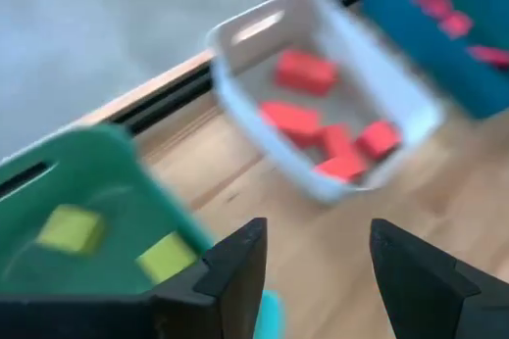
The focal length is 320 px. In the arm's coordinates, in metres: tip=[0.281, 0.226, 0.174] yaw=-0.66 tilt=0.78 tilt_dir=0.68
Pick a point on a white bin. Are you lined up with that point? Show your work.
White bin: at (416, 118)
Where the gripper would land if lowered straight down: (260, 283)
Offset right in the picture: about 0.145 m
Offset up in the picture: about 0.157 m
Picture right, in the arm's axes = (cos(yaw), sin(yaw)) = (cos(-0.66), sin(-0.66)) = (0.790, -0.613)
Picture up, in the arm's axes = (-sin(yaw), cos(yaw)) = (0.613, 0.790)
Move = offset right * picture right + offset up * picture up = 0.145 * (0.790, -0.613) + 0.157 * (0.613, 0.790) = (0.211, 0.035) m
Goal = tip + move = (0.281, 0.226) + (0.211, 0.035) = (0.492, 0.261) m
Length of the move = sqrt(0.211^2 + 0.035^2) = 0.214 m
Lined up (within 0.02 m)? 0.214 >= 0.02, so no
